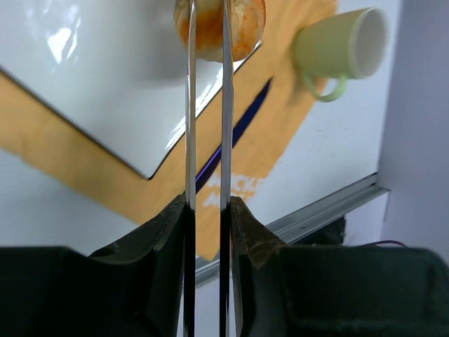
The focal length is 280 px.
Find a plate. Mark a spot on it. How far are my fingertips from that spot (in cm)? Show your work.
Where the fingertips would meet: at (209, 202), depth ≈ 14.9 cm
Plate: at (105, 62), depth ≈ 25.4 cm
Forward = object depth - fingertip depth = 25.4 - 14.9 = 10.5 cm
Right of the fingertips ≈ -10.0 cm
Down from the fingertips ≈ -11.7 cm
Total distance = sqrt(forward^2 + right^2 + down^2) = sqrt(10.5^2 + (-10.0)^2 + (-11.7)^2) = 18.6 cm
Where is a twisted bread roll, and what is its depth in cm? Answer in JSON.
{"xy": [248, 17], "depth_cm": 18.5}
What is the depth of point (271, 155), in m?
0.43
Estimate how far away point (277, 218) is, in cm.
48.5
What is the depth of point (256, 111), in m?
0.39
